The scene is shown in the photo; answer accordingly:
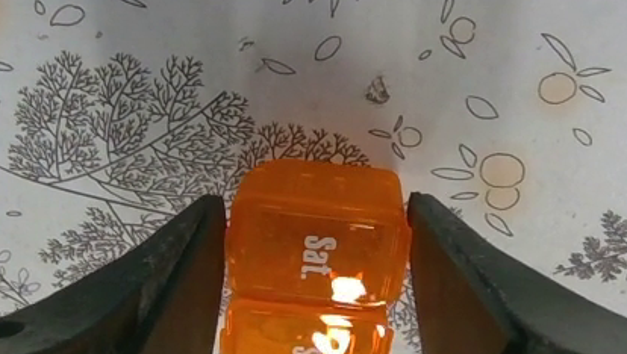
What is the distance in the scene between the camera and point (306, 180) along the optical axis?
15.0 cm

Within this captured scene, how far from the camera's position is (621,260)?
17.2 centimetres

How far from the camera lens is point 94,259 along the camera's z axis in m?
0.181

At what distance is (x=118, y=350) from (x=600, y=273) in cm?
13.9

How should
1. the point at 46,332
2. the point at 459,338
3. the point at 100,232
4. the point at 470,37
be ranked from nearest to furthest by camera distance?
the point at 46,332 → the point at 459,338 → the point at 470,37 → the point at 100,232

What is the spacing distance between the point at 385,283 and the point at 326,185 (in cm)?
2.6

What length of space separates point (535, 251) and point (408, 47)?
0.217 feet

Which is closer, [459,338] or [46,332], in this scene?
[46,332]

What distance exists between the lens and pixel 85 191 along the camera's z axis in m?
0.170

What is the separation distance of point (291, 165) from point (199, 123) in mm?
25

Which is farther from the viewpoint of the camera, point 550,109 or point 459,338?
point 550,109

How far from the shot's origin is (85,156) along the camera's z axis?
0.165 metres

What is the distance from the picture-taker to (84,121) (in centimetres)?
16.0

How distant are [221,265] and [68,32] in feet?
0.210

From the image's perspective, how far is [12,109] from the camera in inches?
6.29

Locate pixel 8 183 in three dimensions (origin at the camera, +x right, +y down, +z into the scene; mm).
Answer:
(-79, 2, 171)

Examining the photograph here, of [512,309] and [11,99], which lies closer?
[512,309]

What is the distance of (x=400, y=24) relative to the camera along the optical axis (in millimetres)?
144

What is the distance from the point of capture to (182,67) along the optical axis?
15.2 cm

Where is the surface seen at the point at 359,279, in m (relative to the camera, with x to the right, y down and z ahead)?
(0.010, 0.023, 0.148)

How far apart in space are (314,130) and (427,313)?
0.176ft

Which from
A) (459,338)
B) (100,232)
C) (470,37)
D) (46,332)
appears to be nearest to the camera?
(46,332)

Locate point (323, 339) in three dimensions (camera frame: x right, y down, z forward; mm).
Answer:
(2, 38, 157)
